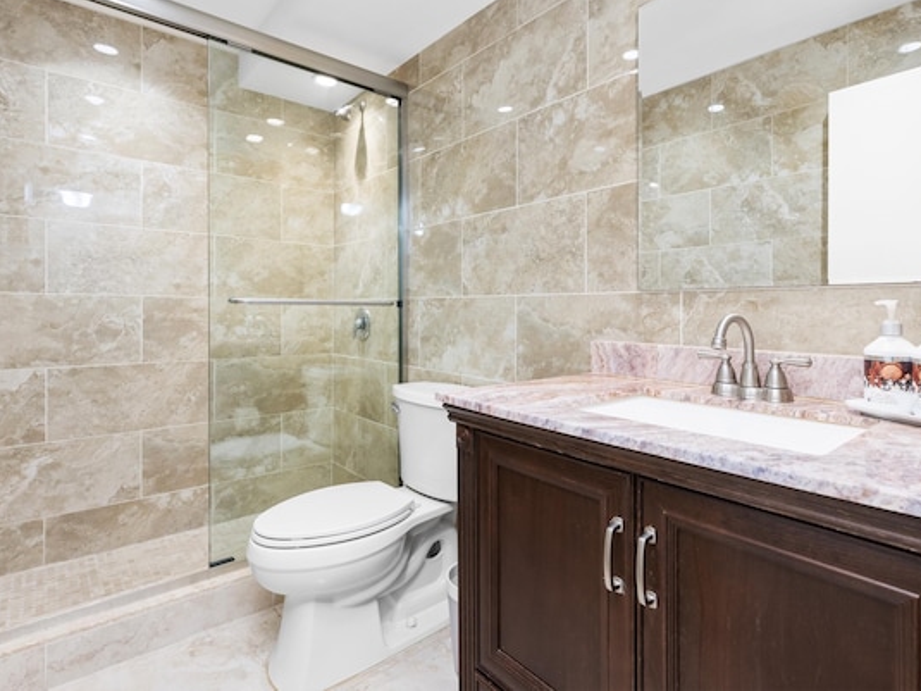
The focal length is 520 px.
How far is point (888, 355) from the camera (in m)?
0.901
